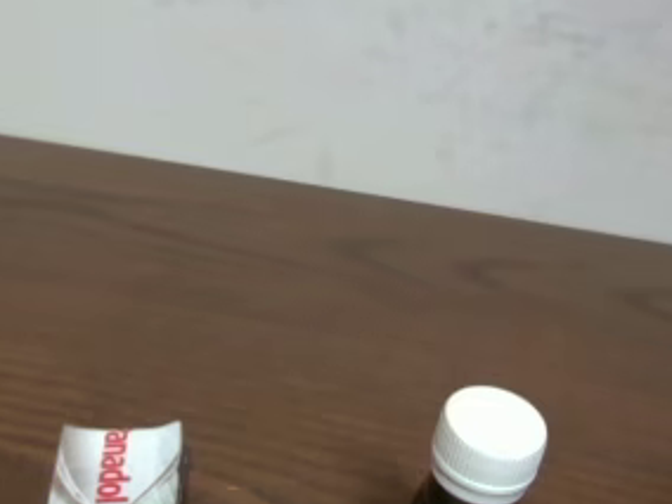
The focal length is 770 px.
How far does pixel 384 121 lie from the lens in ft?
2.023

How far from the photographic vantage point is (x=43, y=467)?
32.4cm

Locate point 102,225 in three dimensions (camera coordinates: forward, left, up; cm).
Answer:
(53.3, 16.4, 1.8)

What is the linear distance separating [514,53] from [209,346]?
32.4 cm

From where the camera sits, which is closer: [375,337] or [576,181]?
[375,337]

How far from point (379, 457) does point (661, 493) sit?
13.6 cm

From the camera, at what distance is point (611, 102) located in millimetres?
588

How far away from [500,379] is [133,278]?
23.0 cm

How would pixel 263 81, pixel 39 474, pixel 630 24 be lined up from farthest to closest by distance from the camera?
1. pixel 263 81
2. pixel 630 24
3. pixel 39 474

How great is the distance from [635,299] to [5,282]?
0.418 metres

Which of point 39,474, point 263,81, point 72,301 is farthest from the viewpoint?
point 263,81

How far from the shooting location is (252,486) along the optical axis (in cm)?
33.4

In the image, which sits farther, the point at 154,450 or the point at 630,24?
the point at 630,24

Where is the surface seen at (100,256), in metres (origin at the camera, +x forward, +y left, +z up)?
(0.496, 0.155, -0.003)

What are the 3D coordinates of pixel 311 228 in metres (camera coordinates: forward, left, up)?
(0.573, 0.020, 0.017)

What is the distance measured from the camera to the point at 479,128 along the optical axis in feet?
1.998

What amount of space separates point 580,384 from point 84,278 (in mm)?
303

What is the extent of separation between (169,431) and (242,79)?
37.6cm

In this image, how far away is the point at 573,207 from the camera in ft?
2.051

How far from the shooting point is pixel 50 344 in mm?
404

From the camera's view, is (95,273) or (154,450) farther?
(95,273)

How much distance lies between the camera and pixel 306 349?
435 millimetres

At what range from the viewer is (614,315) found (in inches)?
20.47
